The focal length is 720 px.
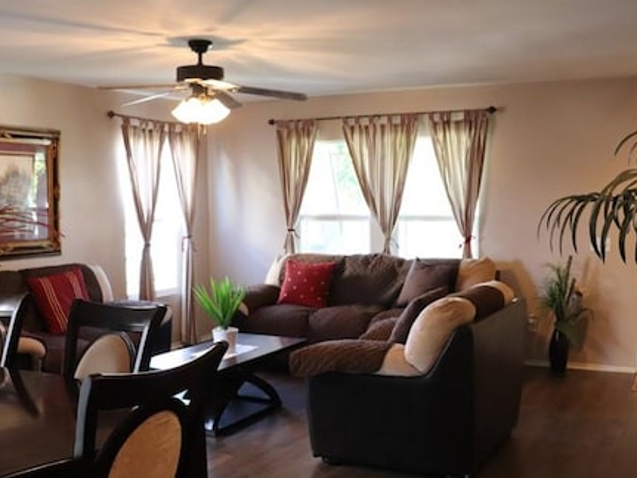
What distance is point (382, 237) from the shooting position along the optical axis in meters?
6.68

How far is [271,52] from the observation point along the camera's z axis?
4662 millimetres

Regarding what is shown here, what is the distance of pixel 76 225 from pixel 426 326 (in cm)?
373

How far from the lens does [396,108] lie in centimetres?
649

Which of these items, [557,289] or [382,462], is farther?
[557,289]

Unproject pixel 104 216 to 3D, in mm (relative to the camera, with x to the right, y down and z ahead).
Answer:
(-1825, -189, 6372)

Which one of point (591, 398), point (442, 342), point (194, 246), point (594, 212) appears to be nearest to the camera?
point (594, 212)

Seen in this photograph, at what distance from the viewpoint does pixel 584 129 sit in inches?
226

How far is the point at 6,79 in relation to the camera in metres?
5.61

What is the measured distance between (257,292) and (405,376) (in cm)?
283

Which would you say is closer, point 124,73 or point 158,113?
point 124,73

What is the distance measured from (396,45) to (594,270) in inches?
104

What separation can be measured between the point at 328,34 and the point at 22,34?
67.3 inches

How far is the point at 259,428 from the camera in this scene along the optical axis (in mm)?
4483

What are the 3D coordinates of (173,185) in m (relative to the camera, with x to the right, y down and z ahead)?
(-1.39, -0.51, 7.11)

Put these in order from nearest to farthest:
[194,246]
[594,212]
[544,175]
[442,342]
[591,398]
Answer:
[594,212]
[442,342]
[591,398]
[544,175]
[194,246]

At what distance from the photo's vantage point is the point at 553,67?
5.17 m

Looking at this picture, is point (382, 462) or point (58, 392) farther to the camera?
point (382, 462)

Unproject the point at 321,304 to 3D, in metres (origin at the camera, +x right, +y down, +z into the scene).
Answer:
(0.03, 0.55, 6.13)

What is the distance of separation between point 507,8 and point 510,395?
6.88 feet

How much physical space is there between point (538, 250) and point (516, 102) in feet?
4.14

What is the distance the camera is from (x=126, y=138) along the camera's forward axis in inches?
252

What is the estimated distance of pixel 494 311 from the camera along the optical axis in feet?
12.5
